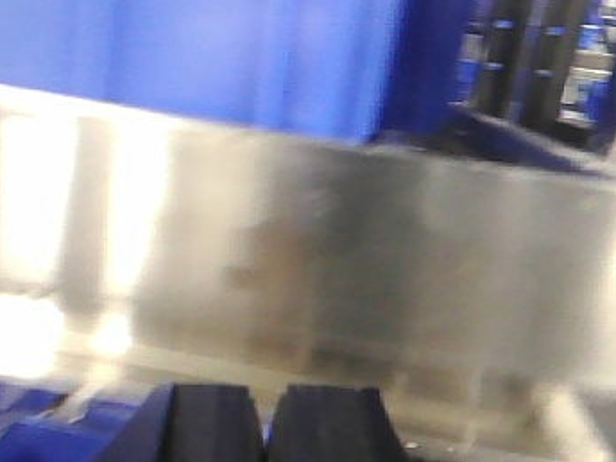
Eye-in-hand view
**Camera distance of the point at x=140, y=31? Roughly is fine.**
That's 31 cm.

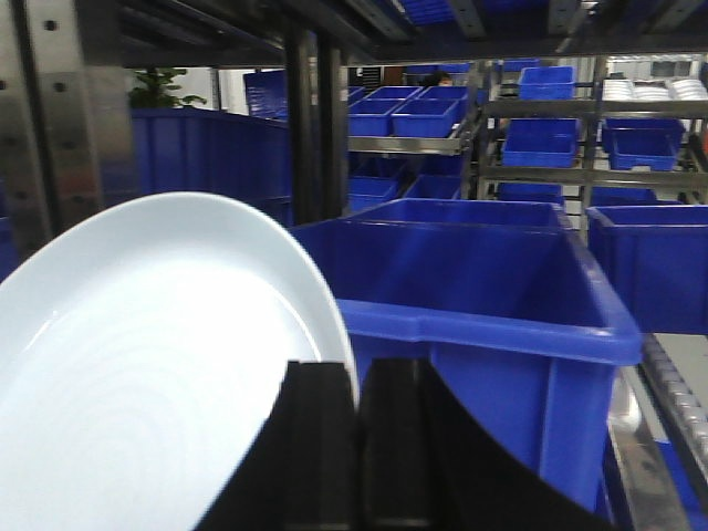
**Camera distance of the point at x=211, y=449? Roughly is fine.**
That's 18 cm.

